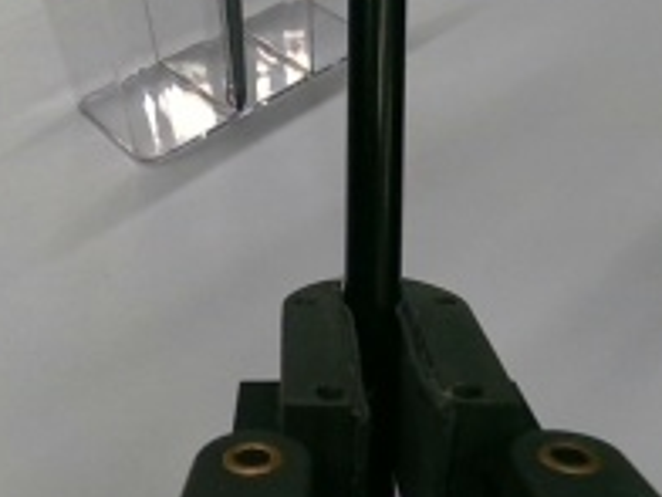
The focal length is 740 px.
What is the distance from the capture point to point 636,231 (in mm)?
258

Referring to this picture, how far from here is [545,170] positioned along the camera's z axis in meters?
0.279

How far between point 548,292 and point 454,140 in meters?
0.080

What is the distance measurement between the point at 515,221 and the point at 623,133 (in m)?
0.069

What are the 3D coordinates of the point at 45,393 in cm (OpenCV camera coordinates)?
(-8.6, 4.4, 21.3)

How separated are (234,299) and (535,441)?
0.577 ft

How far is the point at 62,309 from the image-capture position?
23.6cm

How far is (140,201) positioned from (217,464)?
0.216 m

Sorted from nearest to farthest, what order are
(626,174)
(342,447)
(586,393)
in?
(342,447), (586,393), (626,174)

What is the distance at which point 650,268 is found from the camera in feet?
0.807

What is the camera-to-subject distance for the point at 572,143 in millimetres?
290

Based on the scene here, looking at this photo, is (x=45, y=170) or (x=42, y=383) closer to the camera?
(x=42, y=383)

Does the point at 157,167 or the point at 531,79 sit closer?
the point at 157,167

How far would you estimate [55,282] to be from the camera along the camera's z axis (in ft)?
0.800

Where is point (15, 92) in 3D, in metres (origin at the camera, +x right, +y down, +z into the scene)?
(-0.138, -0.068, 0.318)

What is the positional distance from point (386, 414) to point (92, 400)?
0.148 m

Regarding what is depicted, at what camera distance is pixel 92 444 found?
202 millimetres

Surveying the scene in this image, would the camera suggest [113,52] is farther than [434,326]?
Yes

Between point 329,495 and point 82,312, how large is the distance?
18.1 cm

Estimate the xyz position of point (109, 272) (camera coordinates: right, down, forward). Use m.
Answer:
(-0.076, 0.008, 0.247)

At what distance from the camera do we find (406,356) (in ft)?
0.272

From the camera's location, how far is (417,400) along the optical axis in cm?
8.0

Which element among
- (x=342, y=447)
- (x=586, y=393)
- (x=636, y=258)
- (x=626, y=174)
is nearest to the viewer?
(x=342, y=447)
